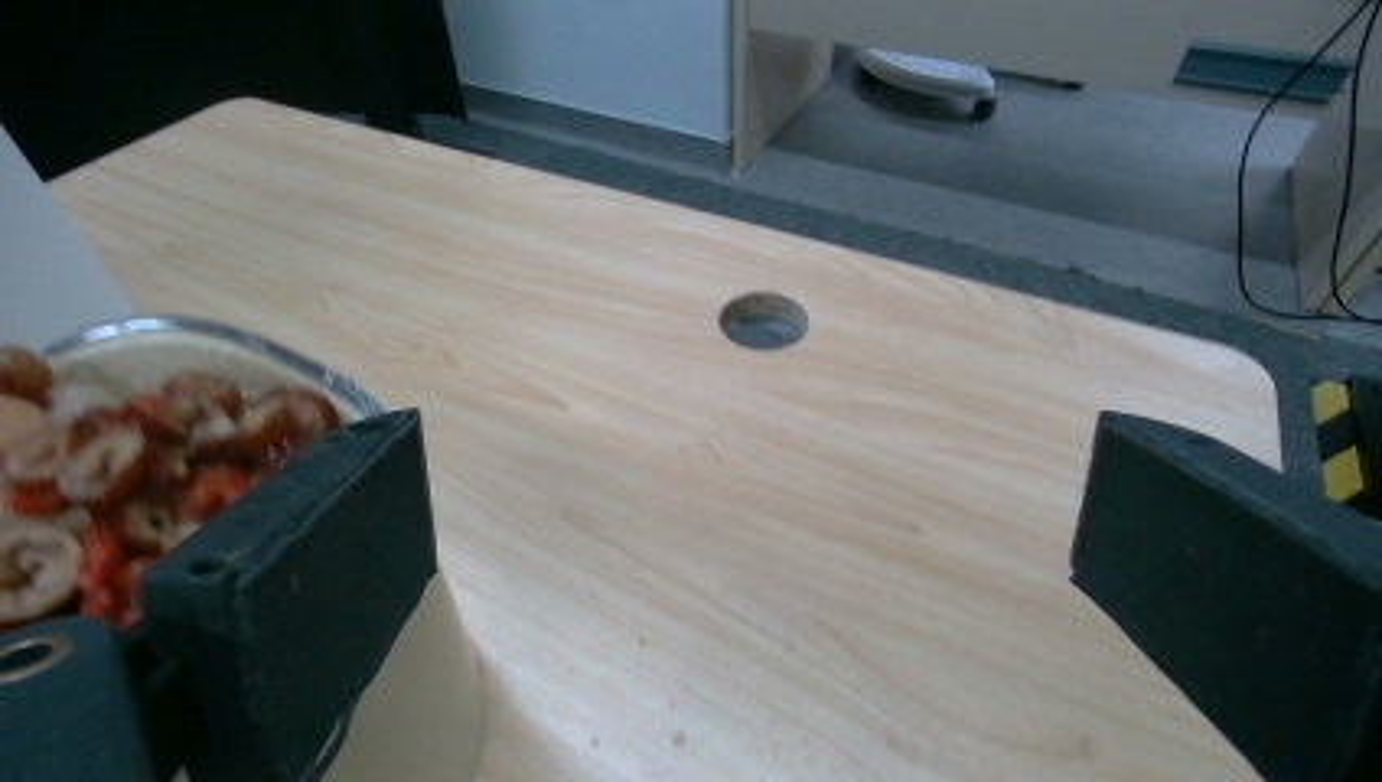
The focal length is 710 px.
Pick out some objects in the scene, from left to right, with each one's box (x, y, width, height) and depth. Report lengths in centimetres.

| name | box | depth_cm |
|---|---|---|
| sliced red dried fruit | [46, 381, 78, 46] | 18.4 |
| sliced red dried fruit | [55, 427, 95, 85] | 16.1 |
| sliced red dried fruit | [62, 407, 68, 46] | 17.8 |
| sliced red dried fruit | [78, 525, 49, 71] | 15.0 |
| sliced red dried fruit | [114, 499, 69, 58] | 15.6 |
| sliced red dried fruit | [124, 394, 65, 49] | 18.0 |
| sliced red dried fruit | [143, 443, 49, 56] | 16.4 |
| sliced red dried fruit | [163, 371, 81, 46] | 19.5 |
| sliced red dried fruit | [186, 466, 65, 55] | 16.1 |
| sliced red dried fruit | [189, 407, 49, 52] | 16.7 |
| sliced red dried fruit | [235, 398, 62, 61] | 16.6 |
| sliced red dried fruit | [280, 388, 59, 52] | 18.0 |
| white office chair base | [857, 49, 140, 72] | 182.1 |

